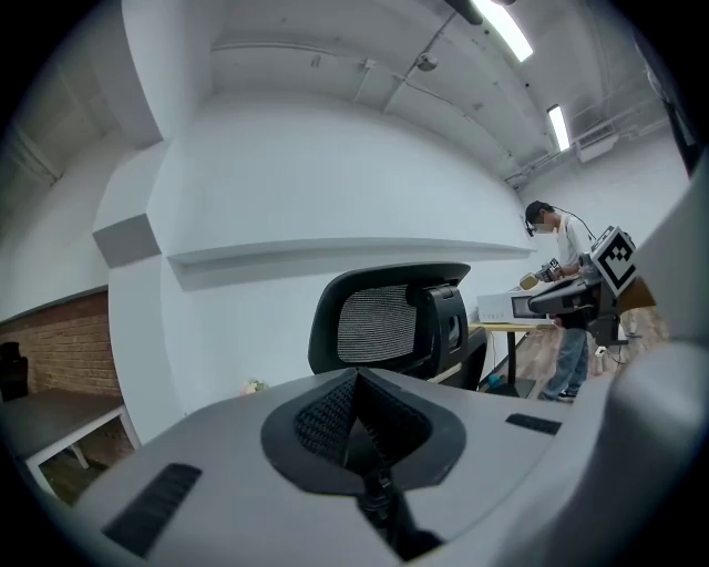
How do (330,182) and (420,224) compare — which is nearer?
(330,182)

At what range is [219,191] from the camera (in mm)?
679

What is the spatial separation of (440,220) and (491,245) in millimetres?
994

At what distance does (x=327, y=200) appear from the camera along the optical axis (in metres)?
0.904

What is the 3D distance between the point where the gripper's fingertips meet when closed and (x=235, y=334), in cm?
90.7

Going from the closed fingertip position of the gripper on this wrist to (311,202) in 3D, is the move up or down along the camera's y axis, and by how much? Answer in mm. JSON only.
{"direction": "up", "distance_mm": 516}

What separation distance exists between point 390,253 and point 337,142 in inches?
36.64

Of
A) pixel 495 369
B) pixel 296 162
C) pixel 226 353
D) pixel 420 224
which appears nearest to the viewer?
pixel 226 353

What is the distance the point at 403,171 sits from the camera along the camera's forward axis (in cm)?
122.1

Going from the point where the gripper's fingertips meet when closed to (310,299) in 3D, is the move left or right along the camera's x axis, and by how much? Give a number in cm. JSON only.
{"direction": "left", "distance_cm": 26.3}

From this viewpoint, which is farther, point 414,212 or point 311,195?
point 414,212

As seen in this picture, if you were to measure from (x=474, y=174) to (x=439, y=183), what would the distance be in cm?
117.7

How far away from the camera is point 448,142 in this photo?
1.782 m

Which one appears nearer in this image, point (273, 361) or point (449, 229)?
point (273, 361)

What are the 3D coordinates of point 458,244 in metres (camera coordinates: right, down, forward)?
(0.960, -0.376, 1.407)

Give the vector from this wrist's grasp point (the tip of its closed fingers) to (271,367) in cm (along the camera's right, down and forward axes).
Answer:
(-44.8, 38.4, 66.2)

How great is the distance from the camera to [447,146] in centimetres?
171.5

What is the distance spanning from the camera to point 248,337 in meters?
0.757

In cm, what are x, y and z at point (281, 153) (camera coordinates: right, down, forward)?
(-46.5, -82.4, 84.2)

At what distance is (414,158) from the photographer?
133.1 cm

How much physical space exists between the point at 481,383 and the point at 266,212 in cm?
232.6

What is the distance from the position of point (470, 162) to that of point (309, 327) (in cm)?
307.4

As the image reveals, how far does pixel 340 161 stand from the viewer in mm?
994

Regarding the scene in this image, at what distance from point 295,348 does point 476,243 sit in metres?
1.882

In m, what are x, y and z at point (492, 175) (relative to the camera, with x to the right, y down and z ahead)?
(2.502, -1.996, 2.229)

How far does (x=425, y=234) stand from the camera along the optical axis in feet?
3.833

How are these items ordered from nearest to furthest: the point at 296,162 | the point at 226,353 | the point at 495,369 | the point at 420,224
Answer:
the point at 226,353, the point at 296,162, the point at 420,224, the point at 495,369
